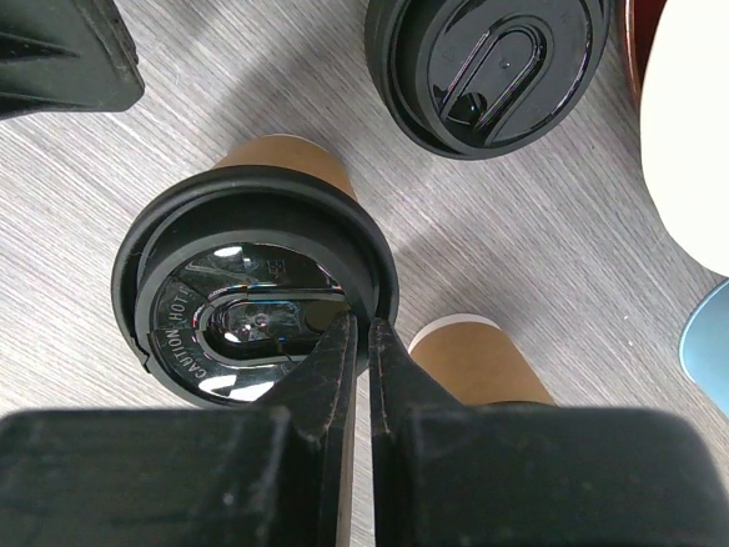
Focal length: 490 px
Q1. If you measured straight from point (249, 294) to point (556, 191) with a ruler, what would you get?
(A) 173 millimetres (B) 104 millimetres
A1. A

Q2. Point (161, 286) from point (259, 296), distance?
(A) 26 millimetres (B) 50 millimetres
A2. A

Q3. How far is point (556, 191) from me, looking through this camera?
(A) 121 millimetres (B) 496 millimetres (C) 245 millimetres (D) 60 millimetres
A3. C

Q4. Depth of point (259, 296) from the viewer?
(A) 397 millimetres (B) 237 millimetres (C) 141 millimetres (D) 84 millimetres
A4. C

